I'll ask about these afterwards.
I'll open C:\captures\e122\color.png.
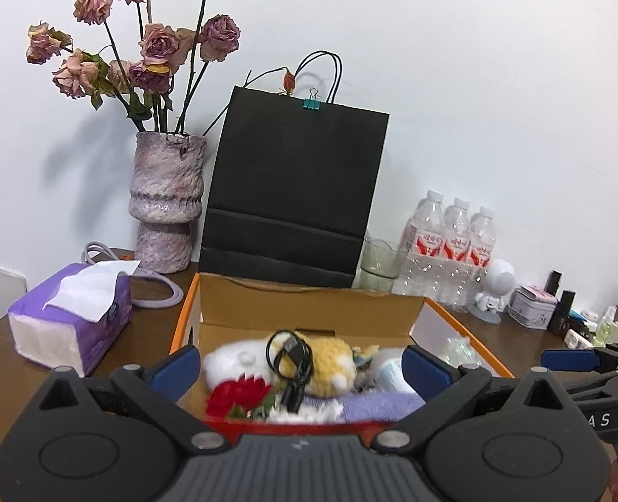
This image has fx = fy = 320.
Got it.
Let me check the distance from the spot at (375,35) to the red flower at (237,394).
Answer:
About 24.7 inches.
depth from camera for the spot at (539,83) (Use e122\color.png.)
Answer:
About 20.5 inches.
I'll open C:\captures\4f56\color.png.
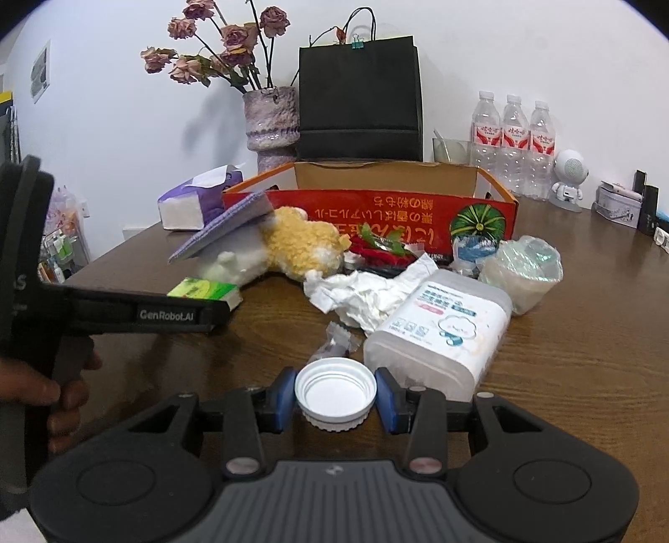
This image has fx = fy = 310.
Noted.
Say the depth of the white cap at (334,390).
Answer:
About 4.6 inches.
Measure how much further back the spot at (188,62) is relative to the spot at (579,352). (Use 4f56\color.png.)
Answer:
About 10.8 inches.
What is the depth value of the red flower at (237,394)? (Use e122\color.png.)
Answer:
About 7.2 inches.
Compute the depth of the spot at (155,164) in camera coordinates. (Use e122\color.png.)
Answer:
About 17.5 inches.
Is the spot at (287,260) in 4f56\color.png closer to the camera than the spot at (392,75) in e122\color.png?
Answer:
Yes.
